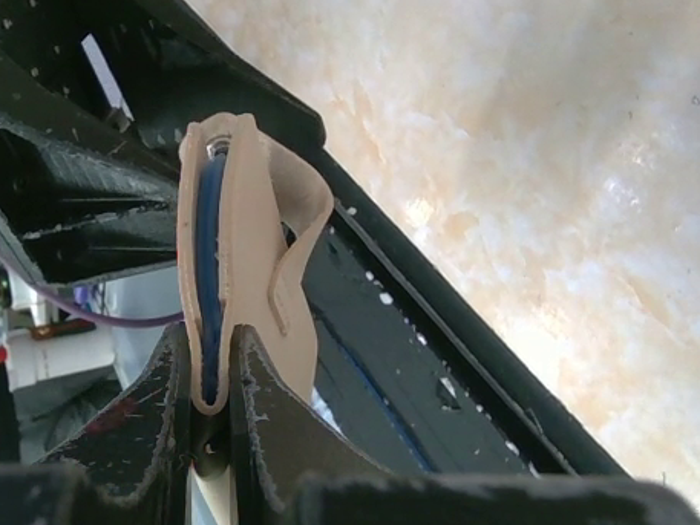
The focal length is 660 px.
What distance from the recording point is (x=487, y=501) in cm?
3.4

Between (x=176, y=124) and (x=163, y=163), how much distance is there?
0.201ft

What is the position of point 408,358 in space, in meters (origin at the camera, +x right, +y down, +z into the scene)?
(0.031, 0.055, 0.392)

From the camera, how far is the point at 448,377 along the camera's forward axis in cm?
36.6

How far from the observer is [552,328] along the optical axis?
305mm

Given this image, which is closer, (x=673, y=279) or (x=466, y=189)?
(x=673, y=279)

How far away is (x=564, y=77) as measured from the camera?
0.277 m

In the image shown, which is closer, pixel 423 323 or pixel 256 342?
pixel 256 342

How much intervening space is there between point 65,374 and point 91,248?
844 mm

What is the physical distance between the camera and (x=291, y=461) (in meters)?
0.076

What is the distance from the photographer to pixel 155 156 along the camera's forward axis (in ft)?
0.573

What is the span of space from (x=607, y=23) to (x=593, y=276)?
9.6 centimetres

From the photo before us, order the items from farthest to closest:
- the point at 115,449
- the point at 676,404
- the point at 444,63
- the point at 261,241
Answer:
1. the point at 444,63
2. the point at 676,404
3. the point at 261,241
4. the point at 115,449

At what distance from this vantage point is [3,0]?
0.598 feet

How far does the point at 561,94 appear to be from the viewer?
280mm

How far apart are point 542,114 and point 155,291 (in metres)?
0.577

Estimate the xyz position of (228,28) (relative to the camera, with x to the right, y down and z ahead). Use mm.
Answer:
(-96, -186, 512)

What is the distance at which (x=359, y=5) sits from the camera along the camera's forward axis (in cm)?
37.3

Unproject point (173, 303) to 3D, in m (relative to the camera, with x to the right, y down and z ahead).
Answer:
(-0.195, 0.046, 0.712)

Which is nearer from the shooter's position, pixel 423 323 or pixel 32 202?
pixel 32 202

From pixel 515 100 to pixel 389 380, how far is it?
184 millimetres

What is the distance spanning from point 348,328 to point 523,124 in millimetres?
186

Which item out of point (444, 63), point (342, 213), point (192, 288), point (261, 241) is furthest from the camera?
point (342, 213)
